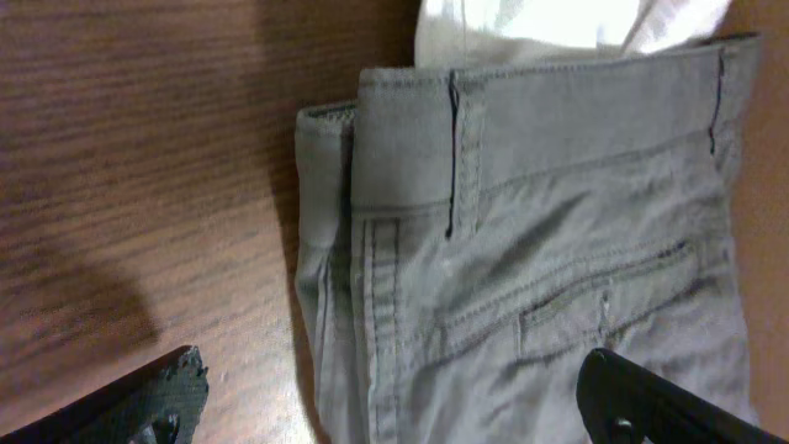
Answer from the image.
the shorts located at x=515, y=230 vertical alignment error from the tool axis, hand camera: up 0.7 cm
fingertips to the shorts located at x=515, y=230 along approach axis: 6.0 cm
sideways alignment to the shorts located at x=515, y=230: right 4.5 cm
